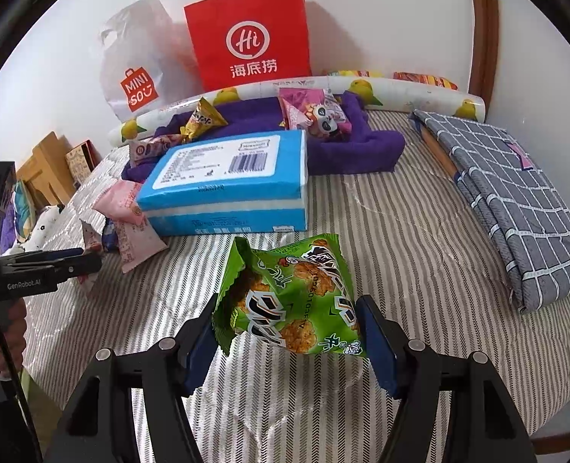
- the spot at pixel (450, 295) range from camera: 5.7in
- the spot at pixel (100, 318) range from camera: 6.5in
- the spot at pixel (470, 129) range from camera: 10.5in
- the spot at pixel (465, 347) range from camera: 4.6in
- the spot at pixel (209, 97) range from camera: 14.9in
